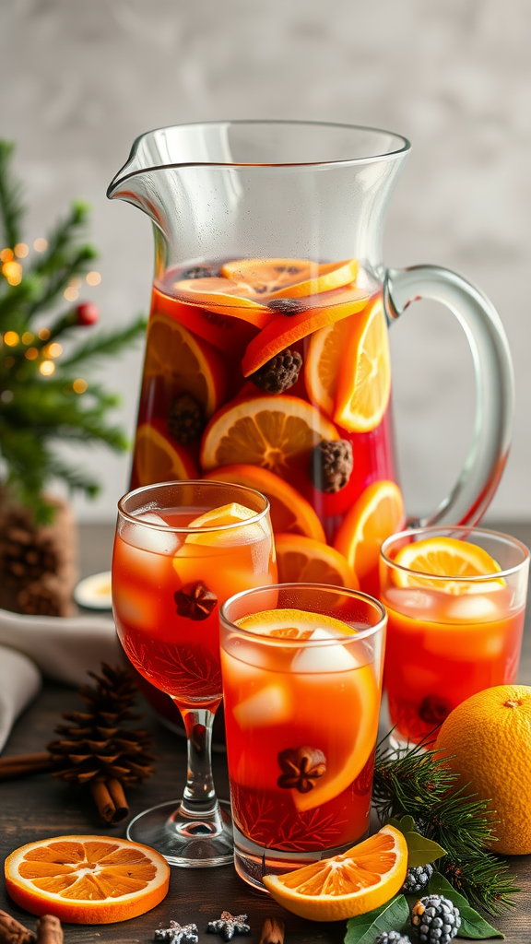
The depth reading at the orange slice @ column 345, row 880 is 597 millimeters.
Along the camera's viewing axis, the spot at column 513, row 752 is 632 millimeters out.
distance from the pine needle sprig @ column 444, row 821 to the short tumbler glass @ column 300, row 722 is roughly 82 millimeters
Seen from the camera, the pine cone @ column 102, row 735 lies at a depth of 712 millimeters.
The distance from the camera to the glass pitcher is 674 millimeters.
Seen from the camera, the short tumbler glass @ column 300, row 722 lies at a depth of 596 millimeters.
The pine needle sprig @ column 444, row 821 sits 633 millimeters from the camera.
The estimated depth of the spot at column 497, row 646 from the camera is 696 millimeters.
